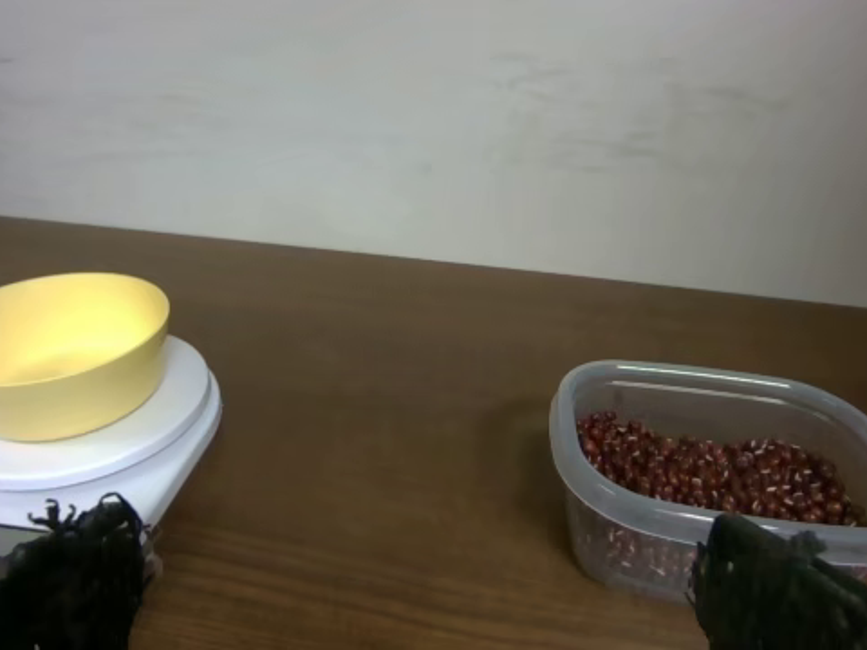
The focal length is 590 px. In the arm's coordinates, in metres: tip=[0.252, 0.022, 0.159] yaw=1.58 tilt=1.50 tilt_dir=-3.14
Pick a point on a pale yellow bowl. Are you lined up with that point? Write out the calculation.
Pale yellow bowl: pixel (40, 352)
Spot straight below the gripper: below the image
Offset right in the image ≈ -0.236 m
Offset up in the image ≈ 0.240 m
Image right, in the arm's axes = (cos(yaw), sin(yaw)) = (cos(1.58), sin(1.58)) = (-0.009, 1.000)
Image up, in the arm's axes = (-sin(yaw), cos(yaw)) = (-1.000, -0.009)
Move = offset right × image right + offset up × image up = -0.236 × (-0.009, 1.000) + 0.240 × (-1.000, -0.009) = (-0.238, -0.238) m
New position = tip + move = (0.252, 0.022) + (-0.238, -0.238) = (0.014, -0.216) m
Distance to move = √((-0.238)² + (-0.238)²) = 0.337 m
Lined up (within 0.02 m)? 0.337 ≥ 0.02, so no
